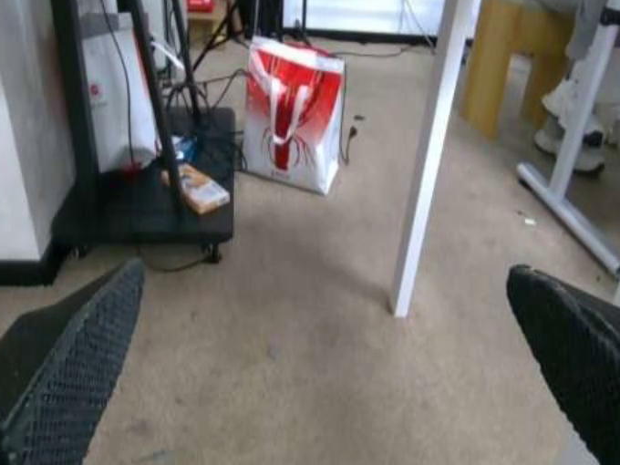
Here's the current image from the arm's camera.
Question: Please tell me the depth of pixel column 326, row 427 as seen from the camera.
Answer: 76.8 cm

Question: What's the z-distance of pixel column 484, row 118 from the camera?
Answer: 192.8 cm

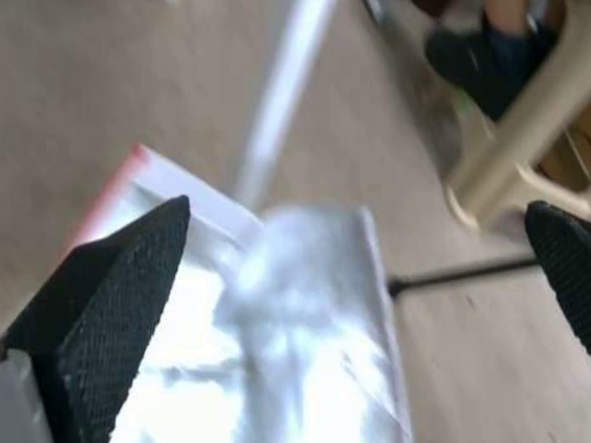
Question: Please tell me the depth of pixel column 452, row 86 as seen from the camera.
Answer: 98.7 cm

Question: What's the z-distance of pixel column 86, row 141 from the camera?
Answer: 62.9 cm

